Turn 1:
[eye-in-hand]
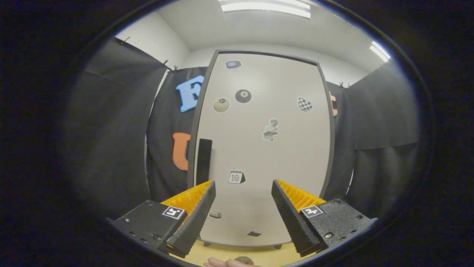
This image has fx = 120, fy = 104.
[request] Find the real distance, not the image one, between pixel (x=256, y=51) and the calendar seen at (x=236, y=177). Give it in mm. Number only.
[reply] 424
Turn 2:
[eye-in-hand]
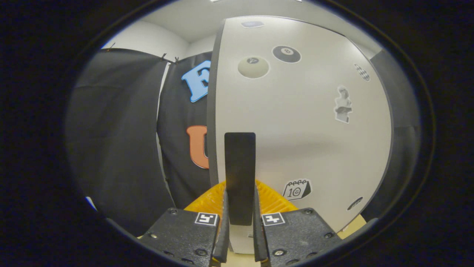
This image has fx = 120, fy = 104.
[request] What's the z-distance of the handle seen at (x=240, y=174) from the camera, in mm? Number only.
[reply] 122
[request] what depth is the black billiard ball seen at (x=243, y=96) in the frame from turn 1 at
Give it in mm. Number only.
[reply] 281
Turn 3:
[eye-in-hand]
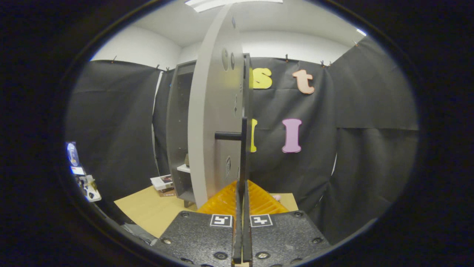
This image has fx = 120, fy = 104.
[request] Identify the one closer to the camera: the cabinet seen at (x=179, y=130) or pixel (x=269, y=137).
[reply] cabinet seen at (x=179, y=130)
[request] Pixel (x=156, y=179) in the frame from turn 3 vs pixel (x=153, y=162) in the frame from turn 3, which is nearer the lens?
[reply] pixel (x=156, y=179) in the frame from turn 3
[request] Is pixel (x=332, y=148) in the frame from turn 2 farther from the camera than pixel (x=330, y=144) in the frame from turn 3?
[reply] No
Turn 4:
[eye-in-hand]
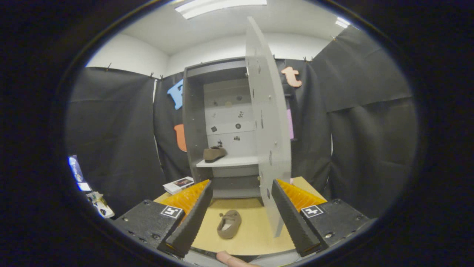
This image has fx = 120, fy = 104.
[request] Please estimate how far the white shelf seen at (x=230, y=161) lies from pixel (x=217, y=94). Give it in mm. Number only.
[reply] 527
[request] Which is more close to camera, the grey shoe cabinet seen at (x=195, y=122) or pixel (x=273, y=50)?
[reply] grey shoe cabinet seen at (x=195, y=122)
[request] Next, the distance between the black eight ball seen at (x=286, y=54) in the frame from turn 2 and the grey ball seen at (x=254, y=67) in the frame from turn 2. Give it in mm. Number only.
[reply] 65
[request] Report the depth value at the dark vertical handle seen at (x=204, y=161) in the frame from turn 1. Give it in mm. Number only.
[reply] 255
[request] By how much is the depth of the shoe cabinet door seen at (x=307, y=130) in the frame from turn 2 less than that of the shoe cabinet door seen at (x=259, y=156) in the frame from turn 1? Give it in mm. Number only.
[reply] 122
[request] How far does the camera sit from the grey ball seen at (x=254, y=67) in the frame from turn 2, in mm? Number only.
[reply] 149
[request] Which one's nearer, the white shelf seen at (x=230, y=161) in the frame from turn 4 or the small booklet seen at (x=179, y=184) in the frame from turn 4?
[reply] white shelf
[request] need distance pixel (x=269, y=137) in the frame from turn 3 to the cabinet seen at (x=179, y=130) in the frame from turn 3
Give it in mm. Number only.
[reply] 654
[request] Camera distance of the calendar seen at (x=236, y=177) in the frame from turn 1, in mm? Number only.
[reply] 260
